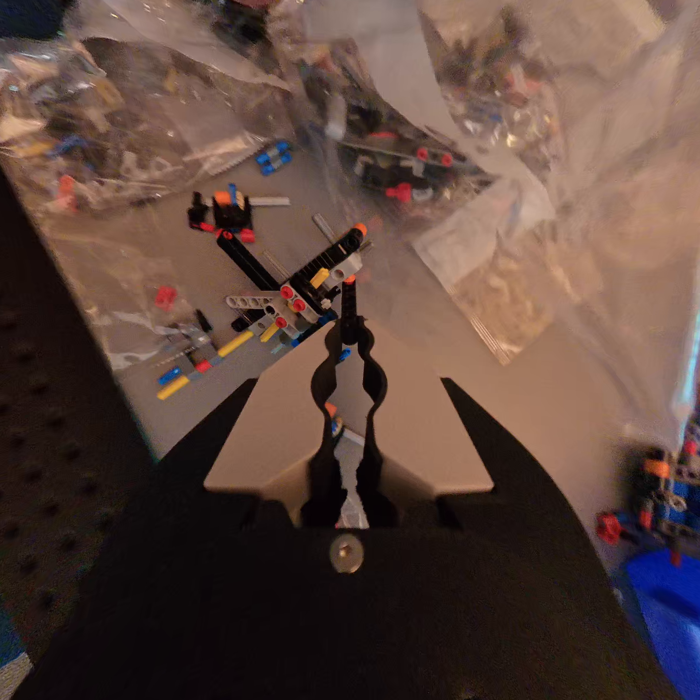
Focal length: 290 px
Input: Depth to the partly built lego assembly located at (x=299, y=288), please.
Output: 137 mm
Input: How far back from the lens is the spot at (x=59, y=400)?
Output: 171 mm
Input: The thin black beam located at (x=348, y=303) — depth?
Output: 143 mm
Input: Depth to the spot at (x=144, y=156), please.
Output: 200 mm
